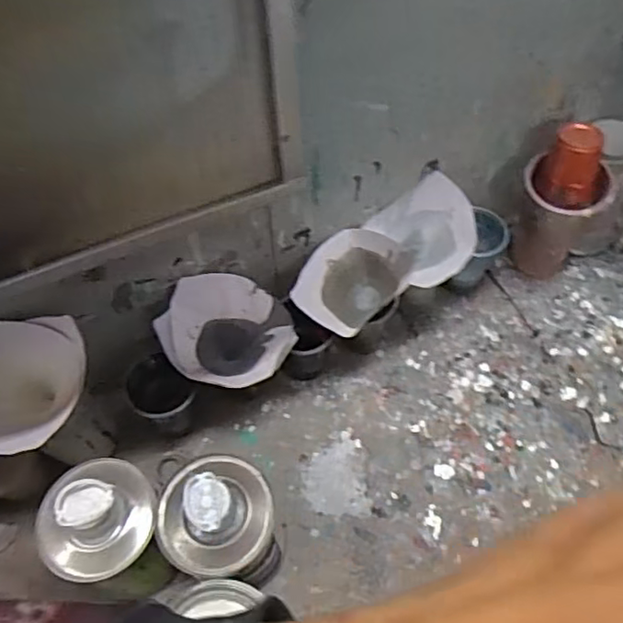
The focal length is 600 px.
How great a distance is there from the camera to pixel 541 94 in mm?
627

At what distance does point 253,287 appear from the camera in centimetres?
63.0

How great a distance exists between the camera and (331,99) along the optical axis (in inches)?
20.01

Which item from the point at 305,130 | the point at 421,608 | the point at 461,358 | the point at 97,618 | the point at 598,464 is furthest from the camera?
the point at 461,358

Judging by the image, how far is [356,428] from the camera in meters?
0.68

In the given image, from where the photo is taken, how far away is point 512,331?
0.74 m

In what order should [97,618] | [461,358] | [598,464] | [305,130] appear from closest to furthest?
[97,618], [305,130], [598,464], [461,358]

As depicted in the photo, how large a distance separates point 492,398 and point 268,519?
32.8cm

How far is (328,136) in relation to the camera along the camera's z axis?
0.54m

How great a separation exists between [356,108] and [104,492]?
0.39 meters

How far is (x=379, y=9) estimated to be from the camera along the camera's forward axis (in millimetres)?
459

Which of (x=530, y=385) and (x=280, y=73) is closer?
(x=280, y=73)

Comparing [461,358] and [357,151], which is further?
[461,358]

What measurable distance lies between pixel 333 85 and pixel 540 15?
0.20 m

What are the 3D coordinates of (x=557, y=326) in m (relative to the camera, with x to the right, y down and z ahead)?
(0.299, 0.018, 0.730)

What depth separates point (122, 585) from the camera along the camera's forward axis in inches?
23.55

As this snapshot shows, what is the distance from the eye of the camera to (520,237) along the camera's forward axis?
741mm

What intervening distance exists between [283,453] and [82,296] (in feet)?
0.89

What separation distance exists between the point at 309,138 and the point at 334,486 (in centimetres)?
36.5

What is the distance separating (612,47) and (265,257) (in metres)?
0.42

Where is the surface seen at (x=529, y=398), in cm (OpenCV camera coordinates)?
(25.3, 10.0, 69.5)

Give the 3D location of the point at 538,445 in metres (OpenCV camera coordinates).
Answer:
(0.251, 0.148, 0.666)

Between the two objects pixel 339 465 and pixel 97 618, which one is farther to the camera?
pixel 339 465
